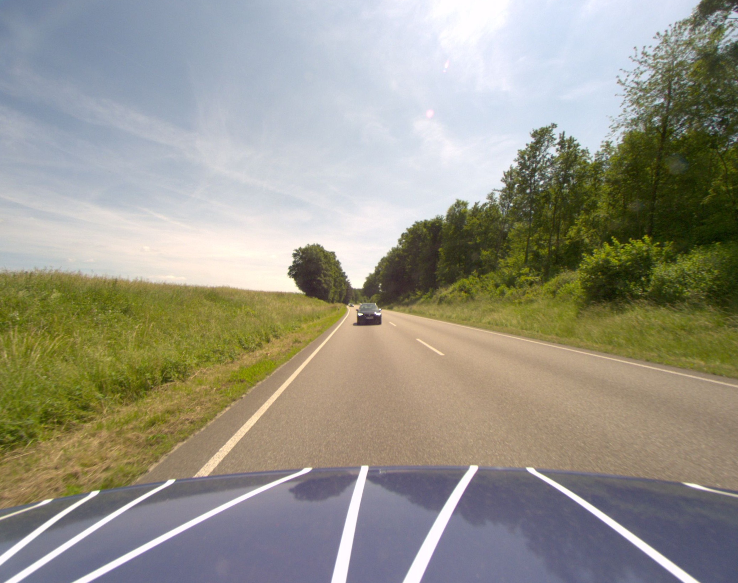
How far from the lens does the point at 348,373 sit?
766 centimetres

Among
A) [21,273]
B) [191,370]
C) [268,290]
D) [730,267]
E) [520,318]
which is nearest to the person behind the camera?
[191,370]

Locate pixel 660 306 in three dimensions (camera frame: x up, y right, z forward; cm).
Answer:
(-60, 1172, 1313)

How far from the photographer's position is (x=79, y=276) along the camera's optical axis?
1333cm

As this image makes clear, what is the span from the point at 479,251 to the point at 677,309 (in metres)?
50.3

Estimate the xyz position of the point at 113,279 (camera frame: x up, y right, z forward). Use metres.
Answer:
(0.54, -11.41, 14.30)

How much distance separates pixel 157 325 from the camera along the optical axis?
10867 millimetres

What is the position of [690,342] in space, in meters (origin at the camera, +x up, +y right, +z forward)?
(-1.36, 8.43, 8.51)

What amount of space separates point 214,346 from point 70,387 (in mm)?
5005

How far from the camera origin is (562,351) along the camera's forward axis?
10020 mm

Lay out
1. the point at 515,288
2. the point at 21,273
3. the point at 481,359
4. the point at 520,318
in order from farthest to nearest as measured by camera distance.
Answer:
the point at 515,288
the point at 520,318
the point at 21,273
the point at 481,359

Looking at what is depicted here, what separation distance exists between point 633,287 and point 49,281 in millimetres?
23012

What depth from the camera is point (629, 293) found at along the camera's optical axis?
47.4ft

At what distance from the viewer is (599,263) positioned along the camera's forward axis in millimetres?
16460

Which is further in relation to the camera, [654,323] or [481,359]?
[654,323]

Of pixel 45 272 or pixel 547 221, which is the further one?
pixel 547 221

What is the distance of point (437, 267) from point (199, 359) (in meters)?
69.5

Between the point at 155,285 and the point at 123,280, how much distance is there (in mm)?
2928

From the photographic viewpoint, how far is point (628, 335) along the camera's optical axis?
36.3 ft

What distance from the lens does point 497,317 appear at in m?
23.5

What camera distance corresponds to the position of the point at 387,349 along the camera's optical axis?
11.2 m

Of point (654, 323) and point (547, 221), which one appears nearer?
point (654, 323)

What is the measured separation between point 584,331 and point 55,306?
18.1 m
